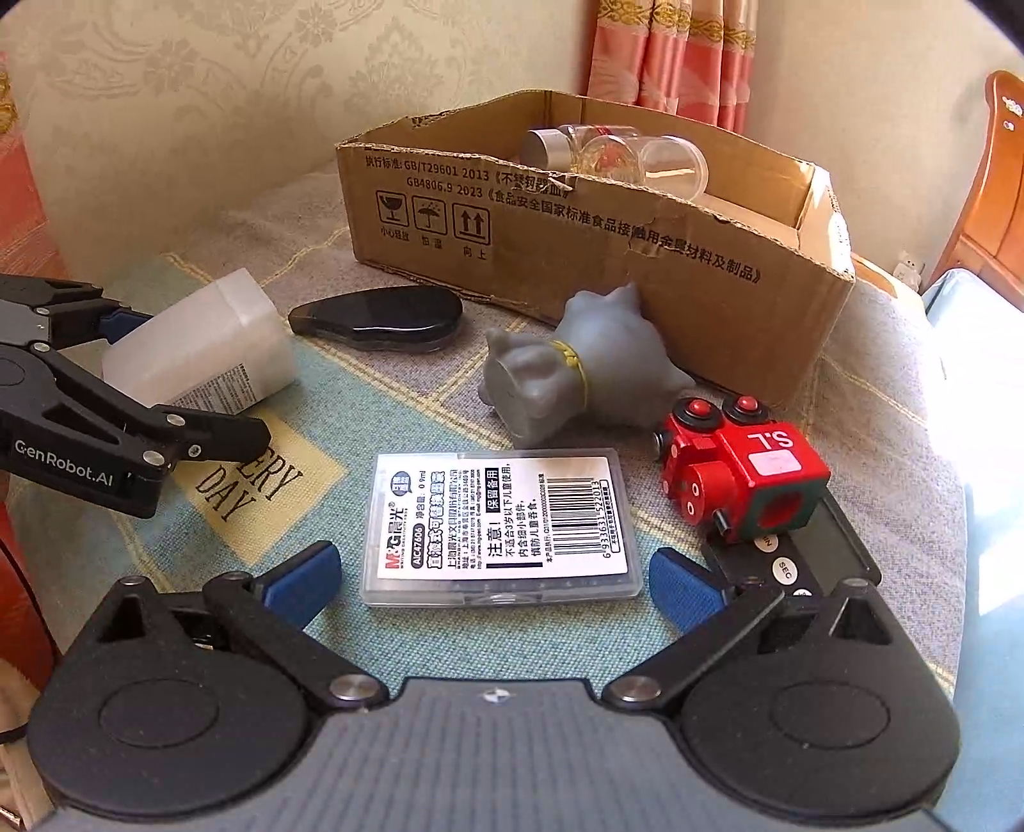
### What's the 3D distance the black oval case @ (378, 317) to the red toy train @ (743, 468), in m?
0.168

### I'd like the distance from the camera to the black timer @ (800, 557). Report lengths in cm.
14.3

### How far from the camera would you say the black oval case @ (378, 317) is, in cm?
21.5

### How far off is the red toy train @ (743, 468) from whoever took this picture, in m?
0.136

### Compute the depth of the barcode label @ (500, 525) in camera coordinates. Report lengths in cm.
15.2

